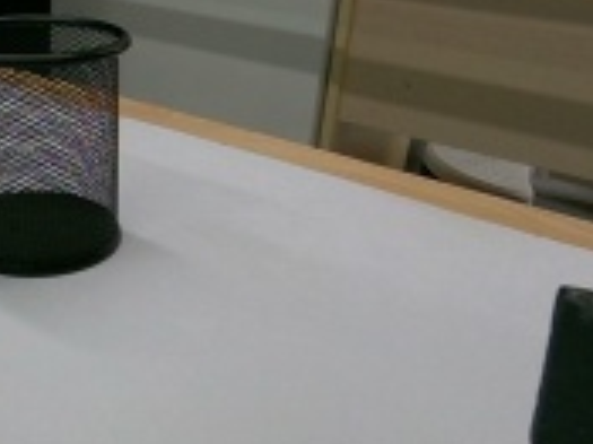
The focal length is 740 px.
Checking: how far is point [482, 160] from my camera right now?
Answer: Maybe 2.048 meters.
please estimate depth for point [506, 435]
Answer: 0.263 meters.
Depth of point [144, 316] from the viewer?
Answer: I'd say 0.299 meters.
How long would a straight line from point [506, 32] to point [506, 435] be?
Answer: About 1.238 meters.
Say the depth of point [320, 262].
Answer: I'd estimate 0.365 meters.
Tell me how far into the scene point [567, 83] sits, measured from the camera.
Answer: Estimated at 1.385 meters.
